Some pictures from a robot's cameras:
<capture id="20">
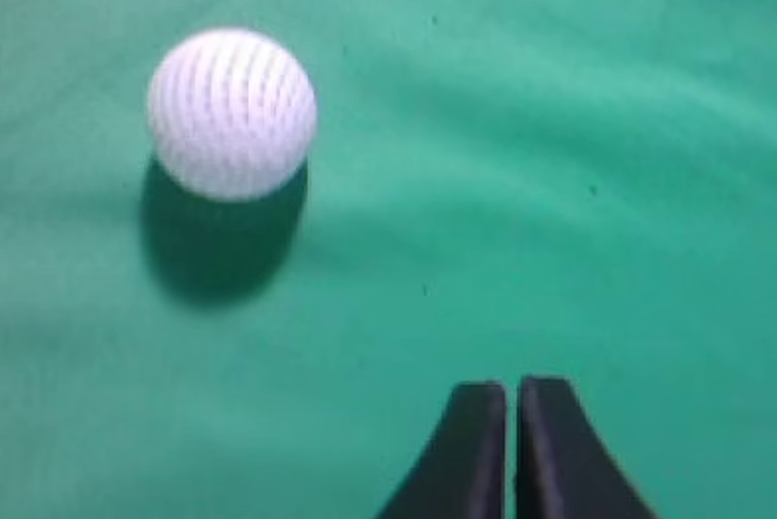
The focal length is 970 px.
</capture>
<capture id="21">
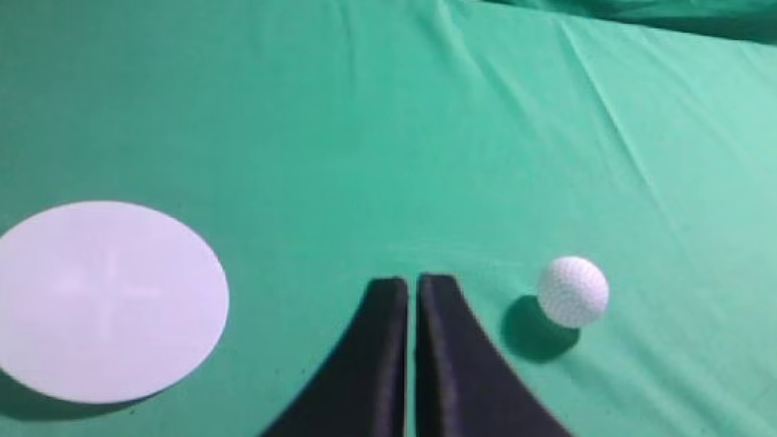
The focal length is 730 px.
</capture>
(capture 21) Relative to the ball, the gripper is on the left.
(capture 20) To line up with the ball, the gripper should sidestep left.
